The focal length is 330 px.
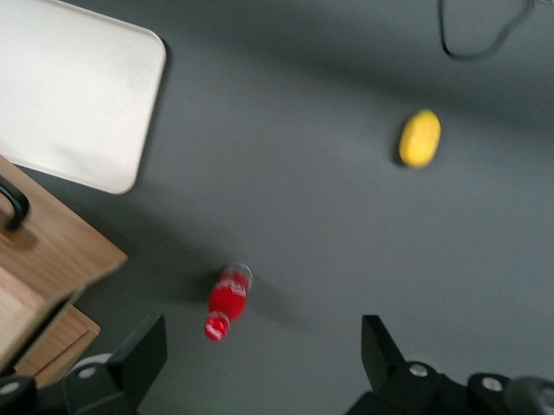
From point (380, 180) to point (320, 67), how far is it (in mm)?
212

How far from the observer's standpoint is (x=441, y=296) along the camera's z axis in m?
0.599

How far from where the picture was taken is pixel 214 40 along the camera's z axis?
0.534m

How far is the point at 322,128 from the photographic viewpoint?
1.821 feet

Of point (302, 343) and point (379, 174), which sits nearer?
point (379, 174)

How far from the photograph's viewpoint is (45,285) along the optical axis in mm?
289

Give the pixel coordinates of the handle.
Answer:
(13, 202)

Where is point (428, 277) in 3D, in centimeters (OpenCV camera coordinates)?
(26.4, 12.5, 59.3)

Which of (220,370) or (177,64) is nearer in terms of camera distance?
(177,64)

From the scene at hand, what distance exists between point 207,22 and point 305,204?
336mm

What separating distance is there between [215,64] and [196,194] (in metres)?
0.216

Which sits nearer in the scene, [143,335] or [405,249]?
[143,335]

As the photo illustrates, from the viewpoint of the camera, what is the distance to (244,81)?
0.544 m

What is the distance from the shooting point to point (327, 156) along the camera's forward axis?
56.2 cm

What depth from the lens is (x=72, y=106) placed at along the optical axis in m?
0.547

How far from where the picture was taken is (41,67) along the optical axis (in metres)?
0.537

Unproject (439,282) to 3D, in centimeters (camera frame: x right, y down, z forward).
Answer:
(28.4, 13.3, 59.5)

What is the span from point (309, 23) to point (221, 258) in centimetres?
41.6
